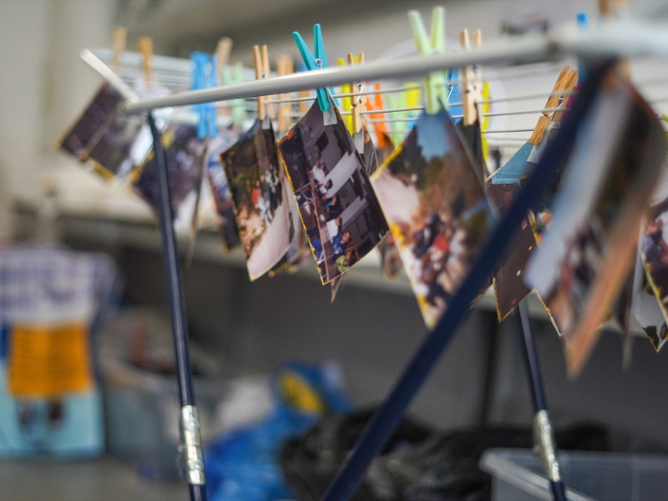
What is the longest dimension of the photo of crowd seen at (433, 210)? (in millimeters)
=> Somewhere around 153 millimeters.
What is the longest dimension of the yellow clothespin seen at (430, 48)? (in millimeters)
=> Somewhere around 79 millimeters.
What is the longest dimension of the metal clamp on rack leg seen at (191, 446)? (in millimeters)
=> Somewhere around 72 millimeters.
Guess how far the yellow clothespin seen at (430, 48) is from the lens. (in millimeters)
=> The depth is 811 millimeters.
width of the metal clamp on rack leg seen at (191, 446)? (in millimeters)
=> 20 millimeters, roughly.
